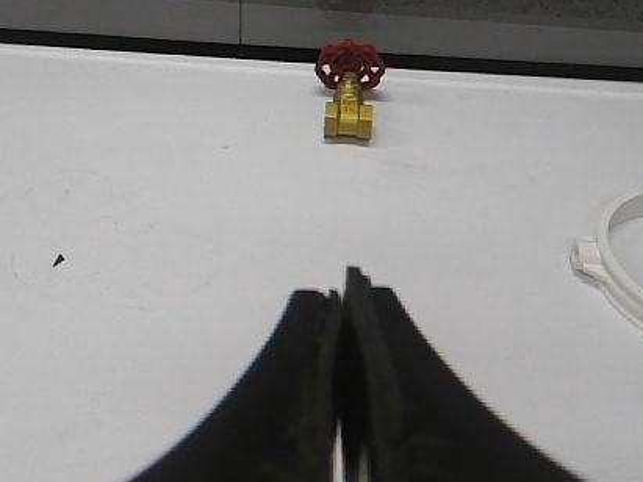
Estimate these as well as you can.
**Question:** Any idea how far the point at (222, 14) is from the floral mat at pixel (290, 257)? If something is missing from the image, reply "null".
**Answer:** null

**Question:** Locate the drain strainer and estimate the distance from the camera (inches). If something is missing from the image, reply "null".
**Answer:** null

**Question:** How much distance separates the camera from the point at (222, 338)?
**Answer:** Close to 16 inches.

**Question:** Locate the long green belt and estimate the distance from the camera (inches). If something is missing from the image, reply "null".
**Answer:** null

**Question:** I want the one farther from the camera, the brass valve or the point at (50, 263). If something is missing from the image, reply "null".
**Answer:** the brass valve

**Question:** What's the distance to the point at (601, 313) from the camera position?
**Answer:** Depth: 17 inches.

